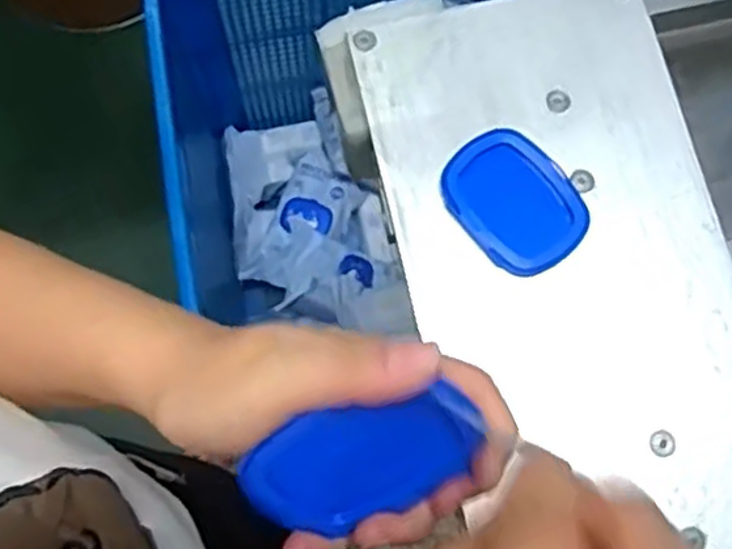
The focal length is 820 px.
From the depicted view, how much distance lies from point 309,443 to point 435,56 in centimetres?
28.5

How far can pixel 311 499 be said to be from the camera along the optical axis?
290 millimetres

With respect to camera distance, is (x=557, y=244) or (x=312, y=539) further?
(x=557, y=244)

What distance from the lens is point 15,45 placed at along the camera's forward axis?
167.1 centimetres

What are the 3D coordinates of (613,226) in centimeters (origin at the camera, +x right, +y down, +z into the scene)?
(13.7, -2.7, 45.8)

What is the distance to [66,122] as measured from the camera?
169.7 centimetres

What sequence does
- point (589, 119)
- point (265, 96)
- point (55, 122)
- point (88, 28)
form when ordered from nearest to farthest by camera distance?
point (589, 119), point (265, 96), point (88, 28), point (55, 122)

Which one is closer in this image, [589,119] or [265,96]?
[589,119]

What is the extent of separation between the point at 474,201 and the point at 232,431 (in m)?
0.239

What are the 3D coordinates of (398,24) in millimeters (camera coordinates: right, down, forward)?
(19, -147, 485)

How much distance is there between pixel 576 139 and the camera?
472 millimetres

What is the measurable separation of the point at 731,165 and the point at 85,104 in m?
1.437

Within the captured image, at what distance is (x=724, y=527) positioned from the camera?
0.418 meters

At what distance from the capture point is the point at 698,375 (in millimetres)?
437

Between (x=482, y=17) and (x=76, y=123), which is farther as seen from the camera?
(x=76, y=123)

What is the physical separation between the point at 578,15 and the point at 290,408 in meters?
0.342

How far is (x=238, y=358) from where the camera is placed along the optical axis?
0.258m

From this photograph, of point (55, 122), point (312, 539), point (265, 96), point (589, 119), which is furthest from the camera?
point (55, 122)

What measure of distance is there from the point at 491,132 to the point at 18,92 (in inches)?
59.04

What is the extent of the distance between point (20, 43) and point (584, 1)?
1458 millimetres

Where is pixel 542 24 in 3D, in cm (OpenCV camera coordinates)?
(10.5, -14.8, 49.0)

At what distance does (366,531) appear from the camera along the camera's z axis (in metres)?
0.289

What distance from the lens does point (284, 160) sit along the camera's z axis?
54.31 inches
